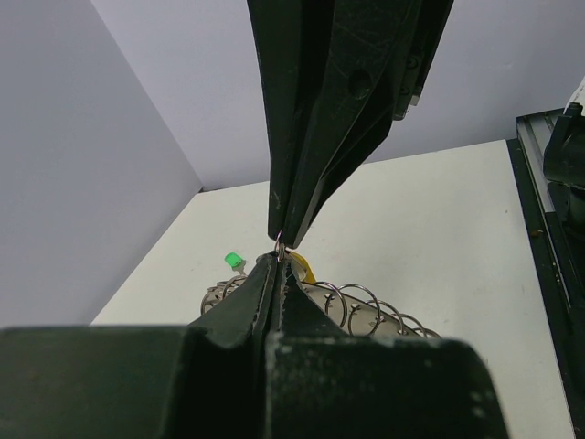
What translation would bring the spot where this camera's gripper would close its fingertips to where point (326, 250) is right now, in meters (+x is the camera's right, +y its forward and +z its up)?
(0.061, 0.414, -0.024)

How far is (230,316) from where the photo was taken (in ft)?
0.28

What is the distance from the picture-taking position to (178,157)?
91.0 cm

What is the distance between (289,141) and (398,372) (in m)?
0.12

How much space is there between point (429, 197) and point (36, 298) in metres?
0.66

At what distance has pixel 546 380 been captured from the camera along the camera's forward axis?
1.030ft

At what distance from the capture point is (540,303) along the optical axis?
369mm

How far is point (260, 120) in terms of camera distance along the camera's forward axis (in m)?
0.80

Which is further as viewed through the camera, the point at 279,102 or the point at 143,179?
the point at 143,179

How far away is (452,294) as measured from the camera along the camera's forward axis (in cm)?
41.7

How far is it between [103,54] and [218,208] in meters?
0.40

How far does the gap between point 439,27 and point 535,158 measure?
1.717 feet

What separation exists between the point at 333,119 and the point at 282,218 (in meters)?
0.05

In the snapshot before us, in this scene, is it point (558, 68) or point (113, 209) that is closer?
point (558, 68)

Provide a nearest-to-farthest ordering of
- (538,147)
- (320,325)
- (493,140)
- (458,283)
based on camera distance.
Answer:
(320,325) < (458,283) < (538,147) < (493,140)

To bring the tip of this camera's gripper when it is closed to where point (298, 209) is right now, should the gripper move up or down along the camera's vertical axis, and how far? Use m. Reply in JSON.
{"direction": "up", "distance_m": 0.023}

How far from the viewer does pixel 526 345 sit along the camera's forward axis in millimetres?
342

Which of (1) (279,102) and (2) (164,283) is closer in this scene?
(1) (279,102)

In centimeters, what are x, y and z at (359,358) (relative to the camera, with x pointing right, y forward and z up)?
(0.6, 3.2, -1.2)

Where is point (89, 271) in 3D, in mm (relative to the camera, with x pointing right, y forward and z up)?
(-381, 675, -90)

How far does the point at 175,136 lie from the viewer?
0.90 metres

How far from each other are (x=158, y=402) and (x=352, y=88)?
114 mm

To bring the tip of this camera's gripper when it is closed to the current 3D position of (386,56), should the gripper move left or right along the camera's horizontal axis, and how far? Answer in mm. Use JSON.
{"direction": "right", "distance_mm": 34}

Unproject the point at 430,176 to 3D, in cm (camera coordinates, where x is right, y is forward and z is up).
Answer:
(23.7, 60.6, 8.0)

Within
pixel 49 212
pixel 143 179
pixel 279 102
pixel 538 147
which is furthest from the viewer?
pixel 143 179

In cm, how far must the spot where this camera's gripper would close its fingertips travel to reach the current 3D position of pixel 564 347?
33.4

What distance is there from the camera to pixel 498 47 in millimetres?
571
